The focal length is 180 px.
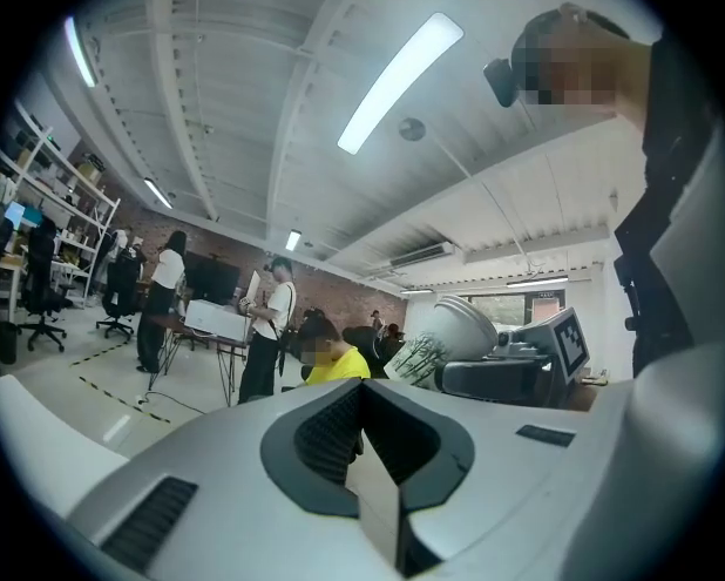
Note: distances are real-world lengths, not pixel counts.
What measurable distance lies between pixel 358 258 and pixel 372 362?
390.0 centimetres

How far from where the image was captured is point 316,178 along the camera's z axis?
2.159 meters

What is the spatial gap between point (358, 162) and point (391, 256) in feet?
8.614

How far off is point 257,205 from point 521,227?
462.4 cm

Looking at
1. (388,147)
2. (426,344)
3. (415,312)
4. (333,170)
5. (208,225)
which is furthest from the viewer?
(415,312)

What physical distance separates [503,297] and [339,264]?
4704 mm

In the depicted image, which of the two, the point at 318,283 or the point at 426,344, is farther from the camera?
the point at 318,283

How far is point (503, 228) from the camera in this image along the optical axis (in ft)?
7.190

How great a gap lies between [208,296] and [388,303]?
512.8cm

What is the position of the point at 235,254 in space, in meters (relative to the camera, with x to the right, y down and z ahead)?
(-3.172, -0.892, 3.861)

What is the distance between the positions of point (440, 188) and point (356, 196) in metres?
1.197

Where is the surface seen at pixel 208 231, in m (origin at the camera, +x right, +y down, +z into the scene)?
(-3.815, -1.427, 3.485)

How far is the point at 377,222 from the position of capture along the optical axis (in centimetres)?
280.5

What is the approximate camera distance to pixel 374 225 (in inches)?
112.15

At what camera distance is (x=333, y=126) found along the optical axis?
1352mm

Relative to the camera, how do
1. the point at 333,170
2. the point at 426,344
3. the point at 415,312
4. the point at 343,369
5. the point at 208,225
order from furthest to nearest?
the point at 415,312
the point at 208,225
the point at 333,170
the point at 343,369
the point at 426,344

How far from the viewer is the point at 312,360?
935 millimetres

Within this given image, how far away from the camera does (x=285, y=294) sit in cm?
156.7

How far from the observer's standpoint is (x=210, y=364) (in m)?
2.125

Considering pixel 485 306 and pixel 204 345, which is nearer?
pixel 204 345

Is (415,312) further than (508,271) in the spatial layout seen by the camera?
Yes

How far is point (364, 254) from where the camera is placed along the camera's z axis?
444.8cm

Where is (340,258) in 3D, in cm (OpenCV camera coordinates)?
(-59.8, -87.2, 482.6)
